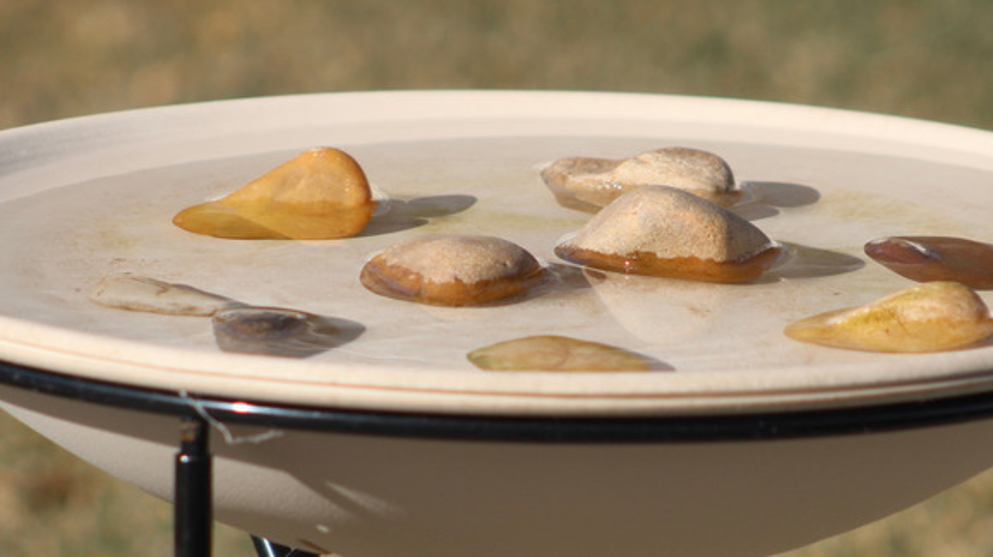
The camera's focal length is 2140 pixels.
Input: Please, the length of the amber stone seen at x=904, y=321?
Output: about 68 millimeters
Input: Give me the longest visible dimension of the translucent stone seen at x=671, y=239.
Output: about 82 millimeters
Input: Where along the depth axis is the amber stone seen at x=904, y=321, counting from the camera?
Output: about 707 millimeters
